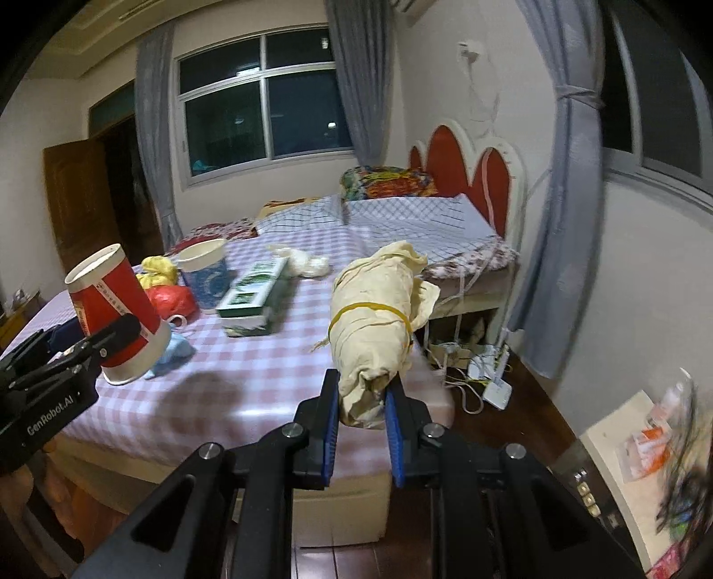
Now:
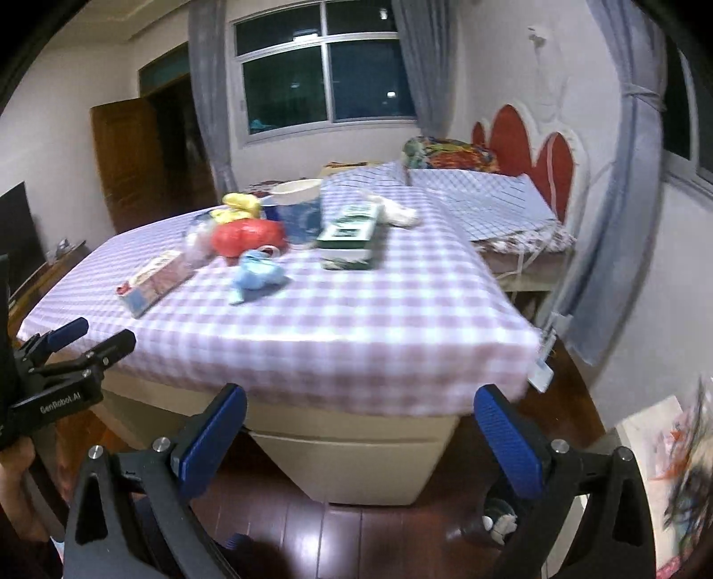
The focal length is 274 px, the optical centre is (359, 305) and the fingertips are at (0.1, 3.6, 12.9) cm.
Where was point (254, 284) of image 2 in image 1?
[162, 359]
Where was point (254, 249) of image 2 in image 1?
[165, 319]
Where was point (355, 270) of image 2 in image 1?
[256, 336]
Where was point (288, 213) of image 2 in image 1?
[192, 280]
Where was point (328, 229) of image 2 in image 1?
[229, 295]
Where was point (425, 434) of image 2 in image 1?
[356, 488]
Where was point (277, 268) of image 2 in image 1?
[181, 341]
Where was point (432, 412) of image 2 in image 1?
[345, 475]
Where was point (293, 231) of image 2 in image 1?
[200, 297]
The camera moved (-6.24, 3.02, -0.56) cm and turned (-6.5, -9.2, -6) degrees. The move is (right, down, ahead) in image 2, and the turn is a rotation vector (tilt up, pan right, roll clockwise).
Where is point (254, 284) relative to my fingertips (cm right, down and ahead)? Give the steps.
Match in image 1: (162, 359)
Lens distortion: too large to triangulate
Depth ≈ 26.2 cm
Right of the camera ≈ -10.7 cm
Down from the camera ≈ -2.2 cm
From the fingertips = (right, down, depth) - fingertips = (-10.7, -2.2, 26.2) - (0.1, 3.6, 12.9) = (-10.8, -5.8, 13.3) cm
If I closed now, would that point be between the fingertips? no
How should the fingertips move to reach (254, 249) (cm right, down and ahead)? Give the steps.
Match in image 1: (165, 319)
Lens distortion: too large to triangulate
Depth ≈ 33.1 cm
Right of the camera ≈ -13.6 cm
Down from the camera ≈ -7.4 cm
From the fingertips = (right, down, depth) - fingertips = (-13.6, -7.4, 33.1) - (0.1, 3.6, 12.9) = (-13.7, -11.0, 20.2) cm
If I closed now, would that point be between the fingertips? no
